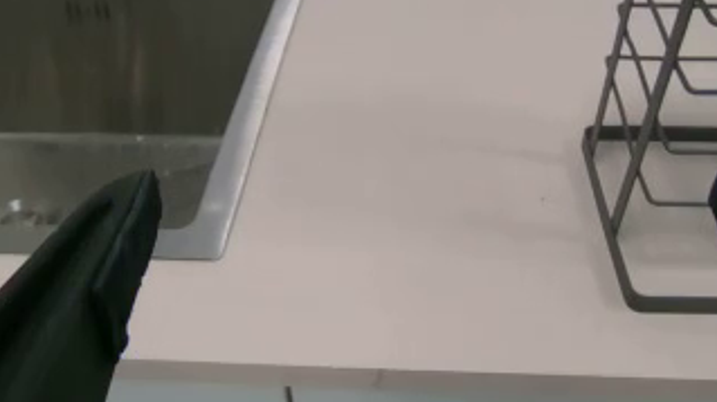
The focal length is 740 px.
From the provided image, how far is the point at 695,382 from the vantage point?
0.339 m

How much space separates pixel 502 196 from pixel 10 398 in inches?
14.61

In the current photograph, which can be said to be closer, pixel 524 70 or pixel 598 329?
pixel 598 329

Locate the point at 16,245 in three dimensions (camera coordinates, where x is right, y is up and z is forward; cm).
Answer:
(-19.2, -2.6, 42.3)

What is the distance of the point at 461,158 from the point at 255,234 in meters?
0.135

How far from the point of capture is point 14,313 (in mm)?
95

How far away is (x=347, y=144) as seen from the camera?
18.37 inches

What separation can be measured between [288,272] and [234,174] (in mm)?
84

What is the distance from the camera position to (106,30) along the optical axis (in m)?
0.667

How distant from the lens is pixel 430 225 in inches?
16.37

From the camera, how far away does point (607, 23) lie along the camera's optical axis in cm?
56.7

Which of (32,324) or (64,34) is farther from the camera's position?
(64,34)

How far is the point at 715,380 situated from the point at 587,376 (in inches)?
2.35

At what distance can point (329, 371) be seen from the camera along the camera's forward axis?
352mm

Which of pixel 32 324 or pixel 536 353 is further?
pixel 536 353

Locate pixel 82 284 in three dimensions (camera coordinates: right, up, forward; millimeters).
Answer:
(-37, -11, 100)

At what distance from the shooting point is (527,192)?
432 millimetres
